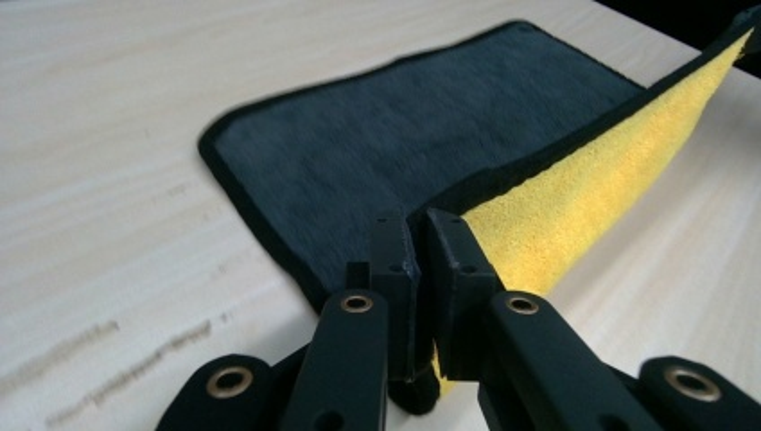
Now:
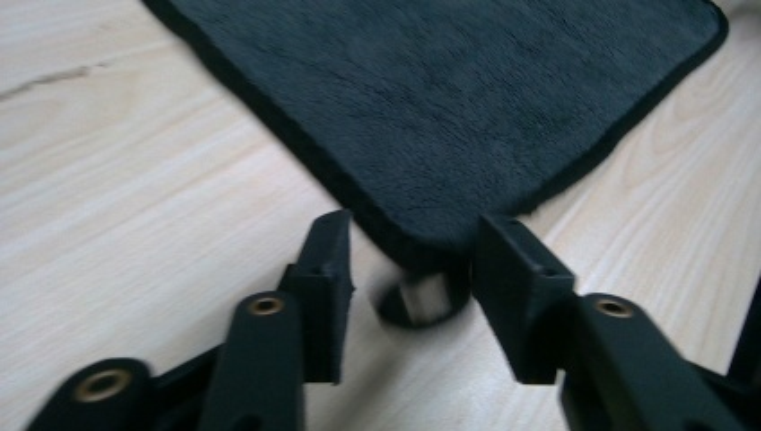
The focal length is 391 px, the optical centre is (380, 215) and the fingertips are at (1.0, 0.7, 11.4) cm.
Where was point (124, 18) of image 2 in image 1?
[237, 256]
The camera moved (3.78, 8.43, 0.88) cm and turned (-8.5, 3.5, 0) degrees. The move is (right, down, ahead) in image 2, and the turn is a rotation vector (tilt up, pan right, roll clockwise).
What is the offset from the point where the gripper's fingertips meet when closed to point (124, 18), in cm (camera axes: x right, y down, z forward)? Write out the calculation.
In image 1: (237, 256)
Lens distortion: small
Without the rotation = (237, 256) rotated by (8.5, -3.5, 0) degrees = (210, 198)
Disparity in y = 198 - 18 = 180 px
Pixels from centre = 198 - 215 = -17 px
Depth = (focal length * move down - pixels from centre * move ahead) / disparity = (391 * 8.43 - (-17) * 0.88) / 180 = (3296.13 - (-14.96)) / 180 = 3311.09 / 180 = 18.4 cm
Right of the camera ~ -12.2 cm
Down from the camera ~ -9.4 cm
From the fingertips = (right, down, depth) - fingertips = (-12.2, -9.4, 18.4) - (1.0, 0.7, 11.4) = (-13.2, -10.1, 7.0) cm
Between the fingers? no
